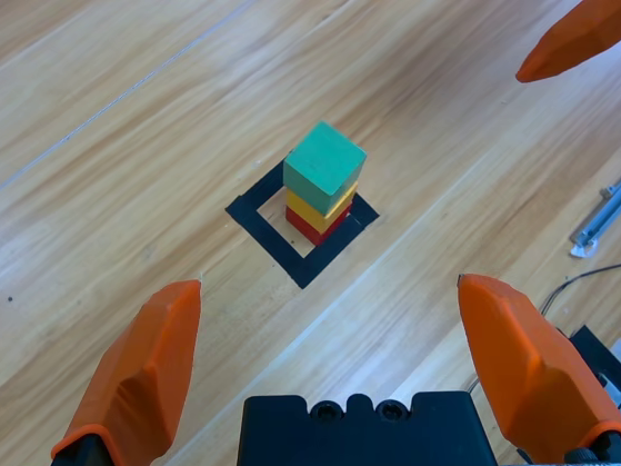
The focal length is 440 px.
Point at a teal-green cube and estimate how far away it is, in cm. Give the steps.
Position in the image: (322, 167)
Edges: (300, 197), (345, 136)
Size in pixels = sqrt((345 - 300)^2 + (197 - 136)^2) = 76 px
Physical size ≈ 5.3 cm
Distance = focal length * physical size / size in pixels = 440 * 5.3 / 76 = 30.7 cm
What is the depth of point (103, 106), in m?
0.417
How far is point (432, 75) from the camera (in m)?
0.449
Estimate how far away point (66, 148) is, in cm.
40.5
